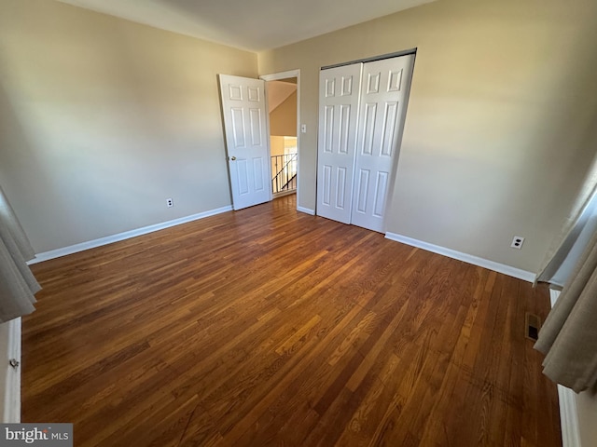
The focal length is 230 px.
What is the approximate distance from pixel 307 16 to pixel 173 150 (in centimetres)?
222

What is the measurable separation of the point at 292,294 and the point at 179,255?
4.64ft

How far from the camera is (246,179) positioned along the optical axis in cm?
391

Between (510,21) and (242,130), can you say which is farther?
(242,130)

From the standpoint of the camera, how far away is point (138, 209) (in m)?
3.00

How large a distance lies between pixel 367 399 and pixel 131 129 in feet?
11.2

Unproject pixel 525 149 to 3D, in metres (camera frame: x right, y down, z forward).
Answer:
(1.87, -0.61, 1.92)

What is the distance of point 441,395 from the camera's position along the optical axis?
4.05 ft

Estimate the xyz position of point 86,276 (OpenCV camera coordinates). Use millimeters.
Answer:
(-2007, 499, 2207)

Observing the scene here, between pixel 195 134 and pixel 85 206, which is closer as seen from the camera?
pixel 85 206

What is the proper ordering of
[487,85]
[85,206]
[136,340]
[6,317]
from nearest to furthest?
[6,317] < [136,340] < [487,85] < [85,206]

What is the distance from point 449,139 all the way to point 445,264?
124cm

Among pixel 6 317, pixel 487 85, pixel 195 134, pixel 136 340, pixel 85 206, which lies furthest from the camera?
pixel 195 134

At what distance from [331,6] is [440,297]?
2763 mm

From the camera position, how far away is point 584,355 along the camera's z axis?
2.92 feet

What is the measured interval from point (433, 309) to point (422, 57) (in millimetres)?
2272

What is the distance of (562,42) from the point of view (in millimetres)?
1646

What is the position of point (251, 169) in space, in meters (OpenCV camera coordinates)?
(-0.79, -0.90, 3.93)

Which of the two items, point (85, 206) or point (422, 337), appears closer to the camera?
point (422, 337)

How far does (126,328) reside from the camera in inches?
64.6

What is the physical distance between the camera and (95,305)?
1.84m

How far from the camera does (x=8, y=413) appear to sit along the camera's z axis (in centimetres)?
109

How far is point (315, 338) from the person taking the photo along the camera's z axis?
1.56 m
